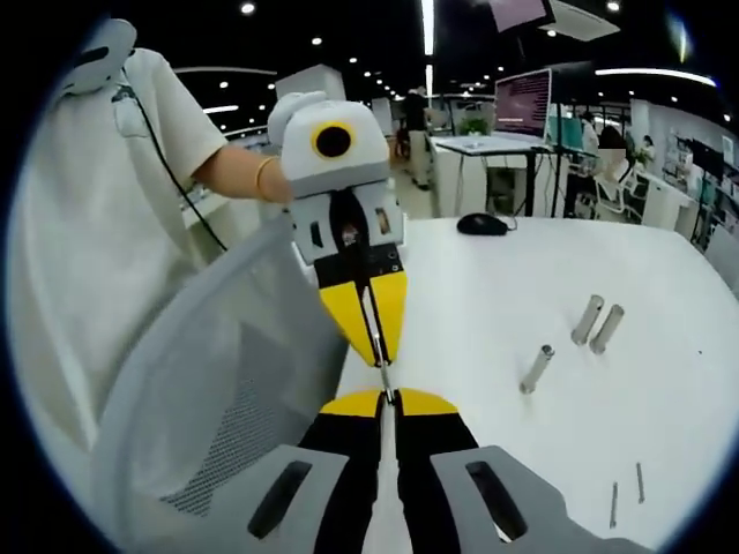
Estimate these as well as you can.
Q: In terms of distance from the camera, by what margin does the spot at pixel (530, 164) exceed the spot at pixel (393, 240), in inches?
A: around 20.5 in
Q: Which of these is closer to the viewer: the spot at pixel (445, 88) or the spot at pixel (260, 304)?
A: the spot at pixel (260, 304)
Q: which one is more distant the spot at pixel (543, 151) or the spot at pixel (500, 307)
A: the spot at pixel (543, 151)
